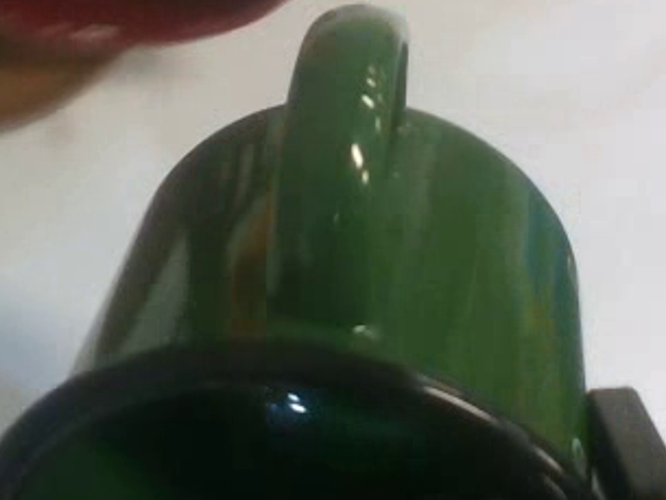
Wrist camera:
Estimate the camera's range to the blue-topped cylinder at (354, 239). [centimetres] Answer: Blue-topped cylinder not found.
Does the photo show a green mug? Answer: Yes.
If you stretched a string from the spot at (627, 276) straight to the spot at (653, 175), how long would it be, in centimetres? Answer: 3.6 centimetres.
